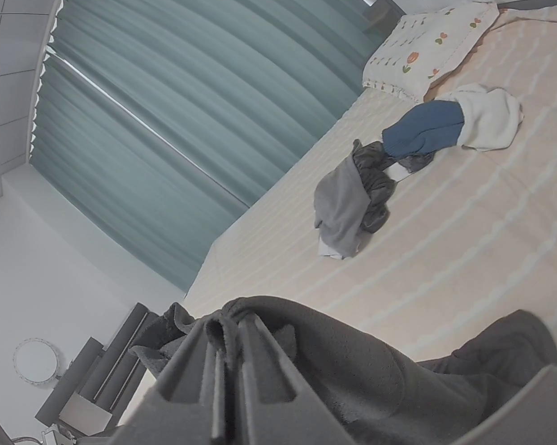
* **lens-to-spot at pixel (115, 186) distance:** 197 cm.
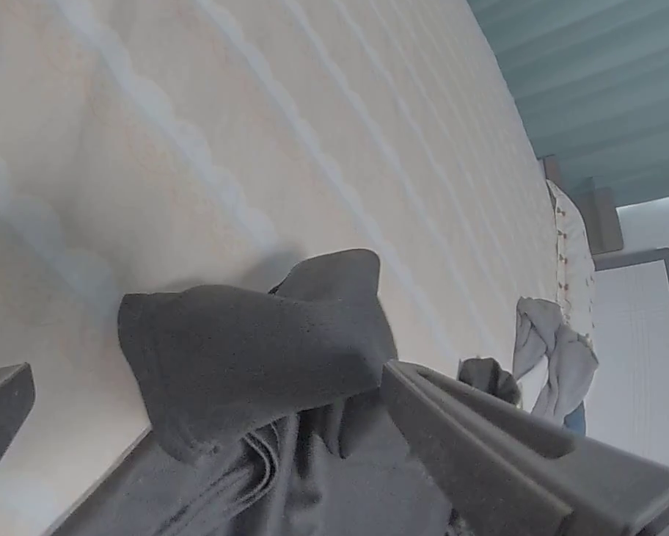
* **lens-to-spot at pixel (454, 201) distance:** 44 cm.
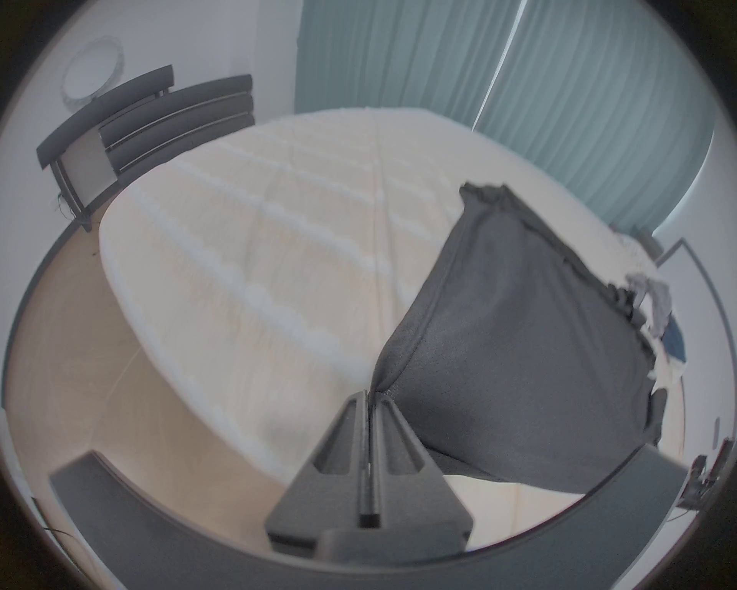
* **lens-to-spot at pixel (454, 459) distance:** 9 cm.
